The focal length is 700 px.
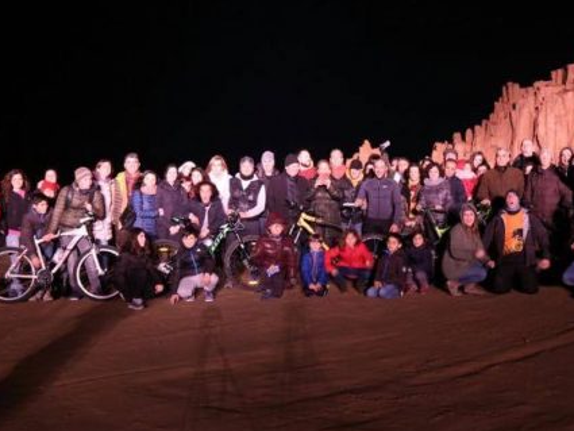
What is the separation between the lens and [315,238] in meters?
10.2

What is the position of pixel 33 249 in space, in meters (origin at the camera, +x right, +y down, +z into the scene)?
(-3.47, 0.46, 10.20)

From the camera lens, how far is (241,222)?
35.3 feet

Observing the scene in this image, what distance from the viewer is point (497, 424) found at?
4.63 metres

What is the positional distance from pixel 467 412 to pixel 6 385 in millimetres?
3820

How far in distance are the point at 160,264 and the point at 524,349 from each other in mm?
5475

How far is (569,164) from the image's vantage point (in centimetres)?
1153

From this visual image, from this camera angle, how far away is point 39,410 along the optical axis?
5.53 m

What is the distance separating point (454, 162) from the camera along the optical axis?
441 inches

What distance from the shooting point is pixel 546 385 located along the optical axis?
5.37 meters

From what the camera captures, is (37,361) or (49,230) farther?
(49,230)

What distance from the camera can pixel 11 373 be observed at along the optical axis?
21.6 ft

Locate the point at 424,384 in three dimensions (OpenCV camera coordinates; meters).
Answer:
(1.12, 1.37, 5.62)

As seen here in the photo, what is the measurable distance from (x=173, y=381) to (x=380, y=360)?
182cm

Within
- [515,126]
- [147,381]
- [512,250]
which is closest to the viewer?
[147,381]

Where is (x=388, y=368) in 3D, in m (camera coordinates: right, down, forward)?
(0.89, 1.34, 6.13)

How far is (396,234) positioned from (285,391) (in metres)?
4.70

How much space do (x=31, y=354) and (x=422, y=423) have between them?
4187 millimetres

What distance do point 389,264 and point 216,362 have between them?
3765mm

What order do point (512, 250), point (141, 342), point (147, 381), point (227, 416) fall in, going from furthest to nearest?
point (512, 250) > point (141, 342) > point (147, 381) > point (227, 416)

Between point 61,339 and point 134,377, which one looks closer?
point 134,377

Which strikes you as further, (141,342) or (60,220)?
(60,220)

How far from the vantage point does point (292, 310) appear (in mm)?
8905
